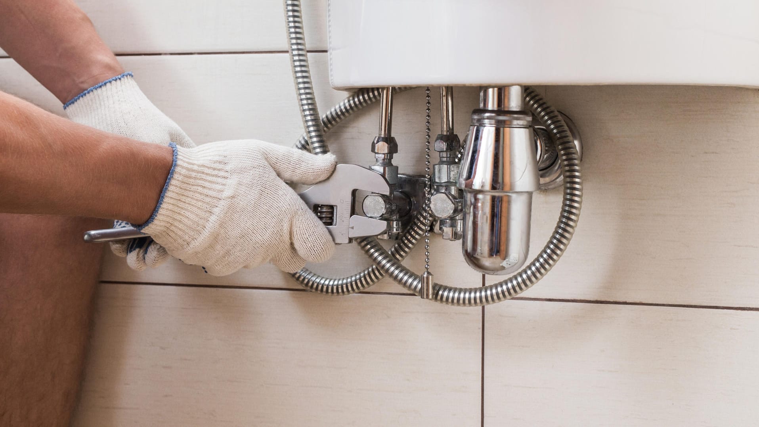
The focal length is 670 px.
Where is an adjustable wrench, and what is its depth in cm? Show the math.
Position in the image: (312, 198)
Endpoints: (84, 239), (389, 193)
Span in pixels = √((389 − 84)² + (239 − 193)²) = 308 px
Actual span ≈ 25.0 cm
Depth = focal length × actual span ÷ span in pixels = 670 × 25.0 ÷ 308 = 54.4 cm
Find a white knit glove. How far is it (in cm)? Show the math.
Position in the image: (241, 208)
Endpoints: (156, 208), (312, 212)
Span in pixels = √((312 − 156)² + (212 − 208)²) = 156 px
Actual span ≈ 12.2 cm
Depth = focal length × actual span ÷ span in pixels = 670 × 12.2 ÷ 156 = 52.4 cm
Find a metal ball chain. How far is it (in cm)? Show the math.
Position in the image: (428, 178)
Endpoints: (427, 271), (428, 86)
Span in pixels = √((428 − 427)² + (271 − 86)²) = 185 px
Actual span ≈ 16.3 cm
Depth = focal length × actual span ÷ span in pixels = 670 × 16.3 ÷ 185 = 59.0 cm
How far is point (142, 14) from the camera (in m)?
0.657
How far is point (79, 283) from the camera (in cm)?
63.9
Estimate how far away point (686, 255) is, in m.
0.586
